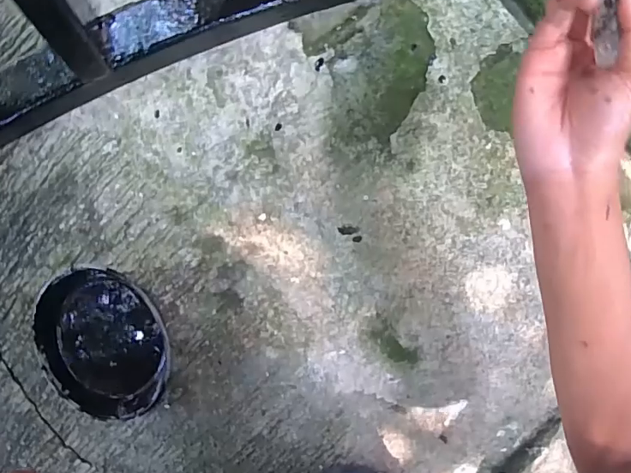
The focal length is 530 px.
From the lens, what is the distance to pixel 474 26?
17.72 inches

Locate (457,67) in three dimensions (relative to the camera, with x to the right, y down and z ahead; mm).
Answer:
(126, -157, 458)

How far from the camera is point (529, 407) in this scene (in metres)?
0.509

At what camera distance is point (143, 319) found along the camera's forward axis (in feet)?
1.578

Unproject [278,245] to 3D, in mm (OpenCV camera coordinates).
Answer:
(-36, 9, 499)

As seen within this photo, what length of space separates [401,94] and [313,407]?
318mm

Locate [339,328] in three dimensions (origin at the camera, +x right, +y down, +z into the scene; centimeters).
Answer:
(2.2, 8.8, 50.9)

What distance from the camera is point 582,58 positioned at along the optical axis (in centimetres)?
28.4

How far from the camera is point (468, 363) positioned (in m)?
0.506

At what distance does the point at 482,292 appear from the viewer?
0.491 metres

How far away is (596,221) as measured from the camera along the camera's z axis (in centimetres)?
27.6

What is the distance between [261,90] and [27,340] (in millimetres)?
369

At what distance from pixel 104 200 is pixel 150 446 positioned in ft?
0.849

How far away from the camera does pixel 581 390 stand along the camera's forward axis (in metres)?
0.305

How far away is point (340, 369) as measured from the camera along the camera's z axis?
1.688 feet
